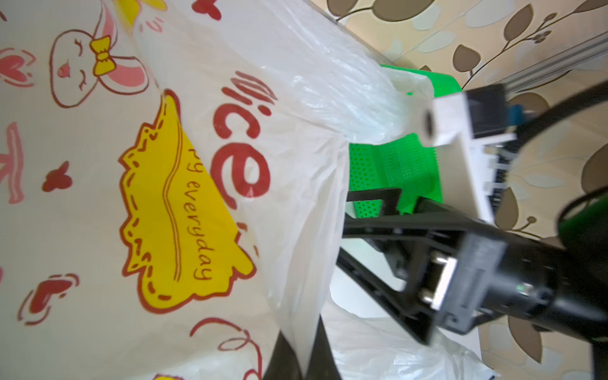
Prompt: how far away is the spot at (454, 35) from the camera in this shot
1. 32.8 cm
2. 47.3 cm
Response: 2

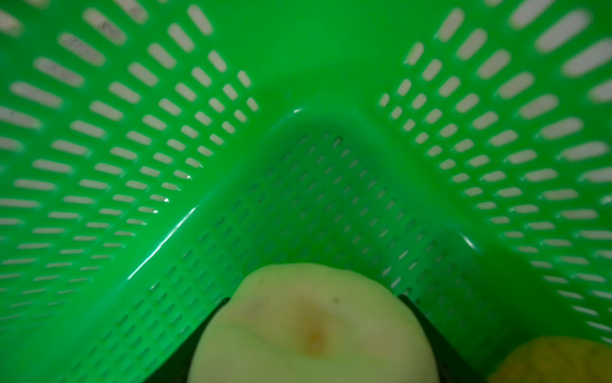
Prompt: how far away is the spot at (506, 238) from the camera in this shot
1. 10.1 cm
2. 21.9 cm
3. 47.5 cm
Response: 1

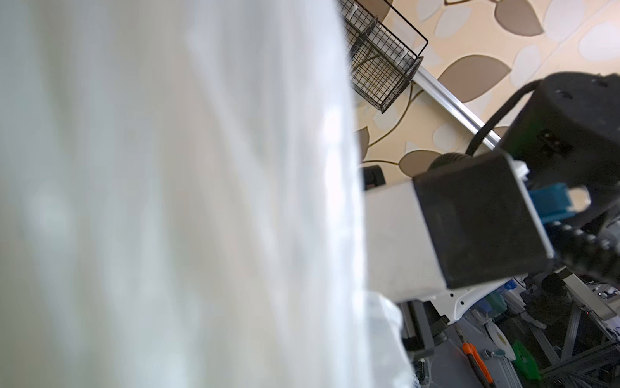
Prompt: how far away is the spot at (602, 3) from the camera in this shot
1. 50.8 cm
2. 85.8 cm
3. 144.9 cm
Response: 1

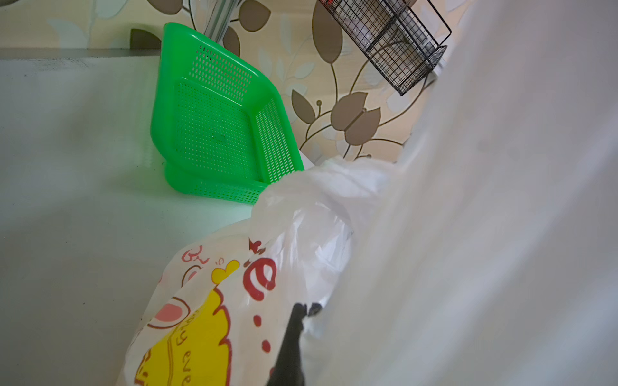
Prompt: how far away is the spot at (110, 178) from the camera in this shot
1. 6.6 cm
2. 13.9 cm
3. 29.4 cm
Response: 3

